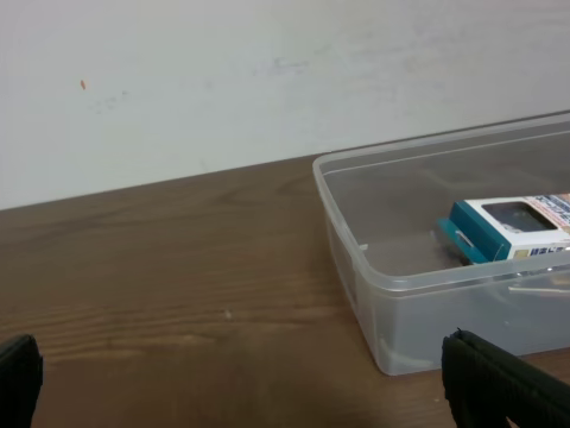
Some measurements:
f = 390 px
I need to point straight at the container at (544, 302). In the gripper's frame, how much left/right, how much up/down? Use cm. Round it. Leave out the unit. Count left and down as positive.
-18, 8
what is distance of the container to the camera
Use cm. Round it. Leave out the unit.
23
